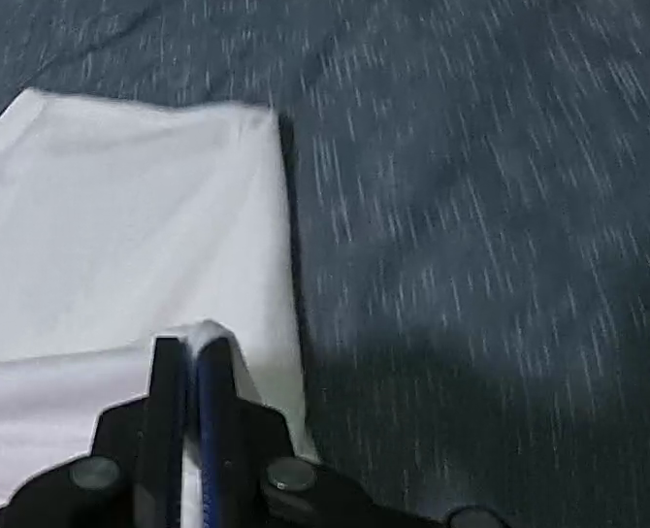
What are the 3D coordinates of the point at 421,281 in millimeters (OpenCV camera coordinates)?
(37, 7, 227)

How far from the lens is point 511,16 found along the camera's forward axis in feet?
0.807

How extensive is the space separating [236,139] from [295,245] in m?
0.054

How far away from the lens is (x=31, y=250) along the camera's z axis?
27.3 centimetres

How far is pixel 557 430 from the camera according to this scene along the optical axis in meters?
0.197

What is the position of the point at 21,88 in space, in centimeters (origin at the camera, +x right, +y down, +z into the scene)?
(-18.4, -10.7, 32.2)

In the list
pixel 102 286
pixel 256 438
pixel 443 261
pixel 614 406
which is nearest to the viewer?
pixel 256 438

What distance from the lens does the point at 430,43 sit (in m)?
0.254

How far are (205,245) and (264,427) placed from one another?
0.157 m

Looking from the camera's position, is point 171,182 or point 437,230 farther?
point 171,182

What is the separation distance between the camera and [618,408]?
0.191 metres

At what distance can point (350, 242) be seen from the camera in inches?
9.37

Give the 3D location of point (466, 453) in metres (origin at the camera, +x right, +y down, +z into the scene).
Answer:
(0.053, 0.068, 0.204)

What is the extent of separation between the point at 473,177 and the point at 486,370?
0.244 feet

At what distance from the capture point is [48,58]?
0.322 metres

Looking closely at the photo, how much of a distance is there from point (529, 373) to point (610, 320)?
0.117ft

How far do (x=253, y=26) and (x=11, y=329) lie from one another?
195 mm

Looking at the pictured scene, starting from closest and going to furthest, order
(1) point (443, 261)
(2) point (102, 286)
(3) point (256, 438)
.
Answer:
(3) point (256, 438)
(1) point (443, 261)
(2) point (102, 286)

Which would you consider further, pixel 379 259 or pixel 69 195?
pixel 69 195

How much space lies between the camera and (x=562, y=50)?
23.5cm

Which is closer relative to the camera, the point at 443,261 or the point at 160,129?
the point at 443,261

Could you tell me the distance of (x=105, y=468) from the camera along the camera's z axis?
7.5 cm

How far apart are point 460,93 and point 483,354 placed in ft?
0.353
